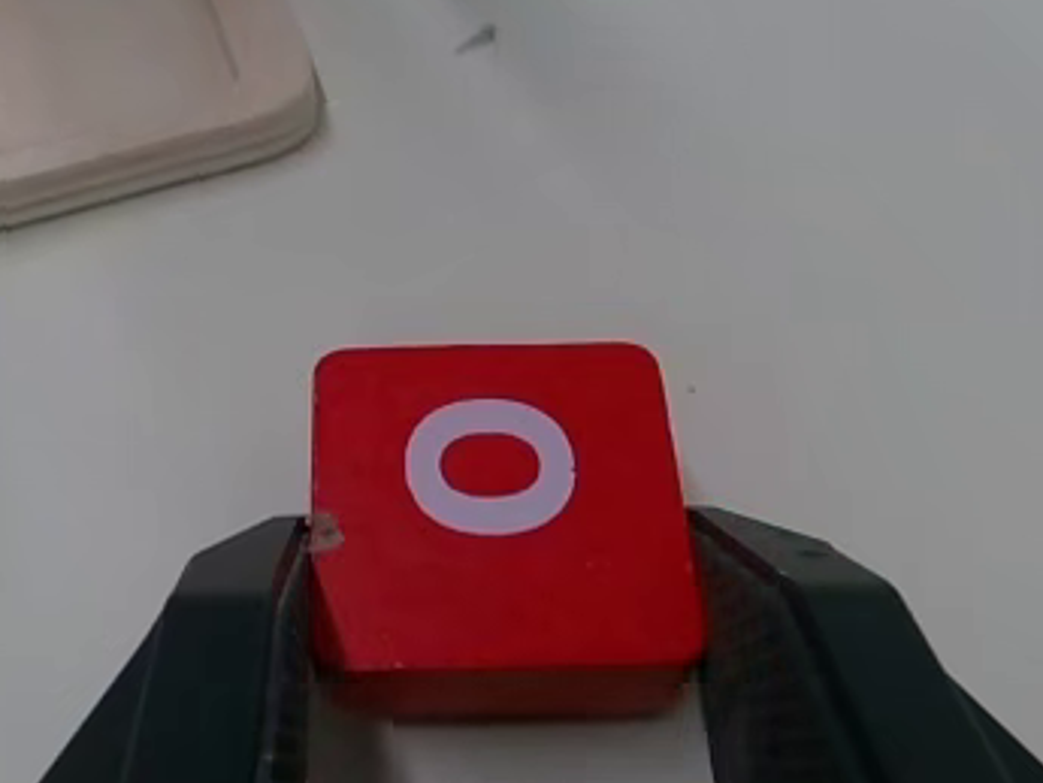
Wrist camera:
**How wide is the red tile @ x=503, y=560 where the fingers would close on it in cm?**
3.0

**Any idea how far the red tile @ x=503, y=560 is from the long pale wooden tray @ x=68, y=34 in cm?**
11.8

**Which one is more distant from the lens: the red tile @ x=503, y=560 or the long pale wooden tray @ x=68, y=34?**
long pale wooden tray

